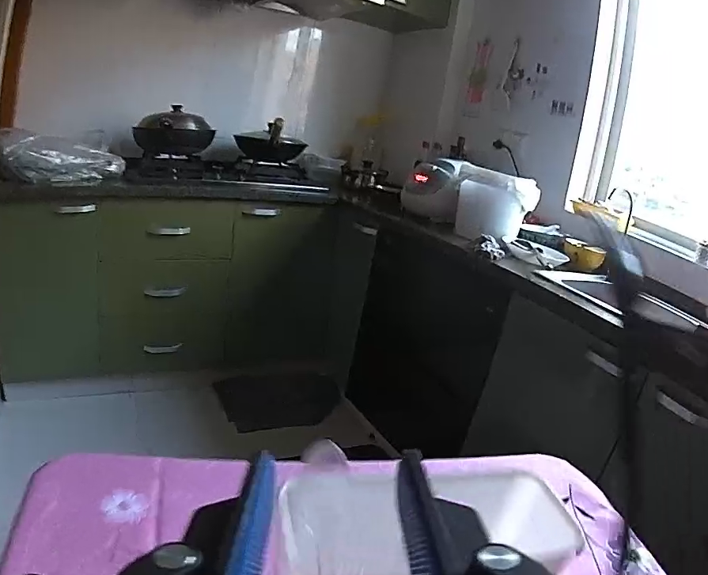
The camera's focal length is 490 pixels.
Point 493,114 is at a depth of 1.9 metres.
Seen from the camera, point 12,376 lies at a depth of 1.4 metres.
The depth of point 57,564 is 0.3 metres.
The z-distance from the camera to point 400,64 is 2.3 metres.
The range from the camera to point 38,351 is 1.5 metres.
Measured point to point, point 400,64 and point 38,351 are 2.1 metres apart.
